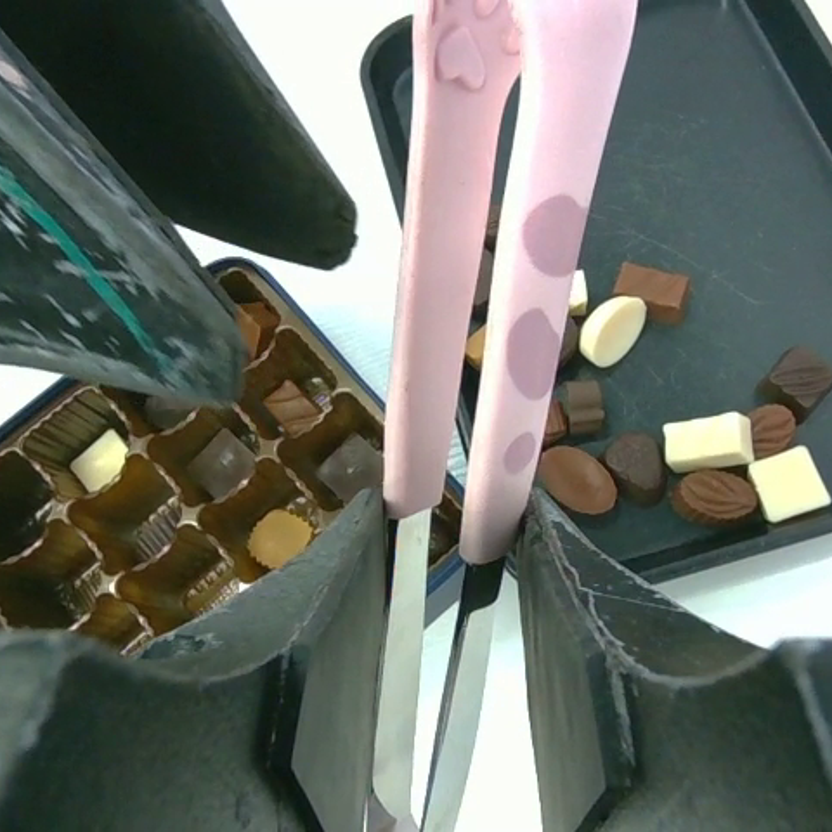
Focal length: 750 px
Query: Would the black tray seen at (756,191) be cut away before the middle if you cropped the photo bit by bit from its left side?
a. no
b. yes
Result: a. no
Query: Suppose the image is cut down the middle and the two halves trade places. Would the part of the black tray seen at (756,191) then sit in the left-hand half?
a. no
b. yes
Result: b. yes
